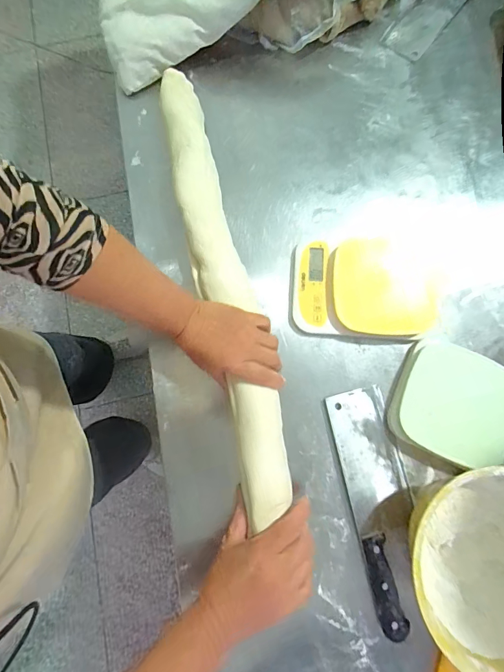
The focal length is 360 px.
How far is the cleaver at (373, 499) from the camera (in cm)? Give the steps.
Opposite edges: (345, 392), (407, 637)
Actual size ≈ 32.6 cm
Size in the image = √((407 - 345)² + (637 - 392)²) = 253 px
Distance = focal length × actual size / size in the image = 360 × 32.6 / 253 = 46.4 cm
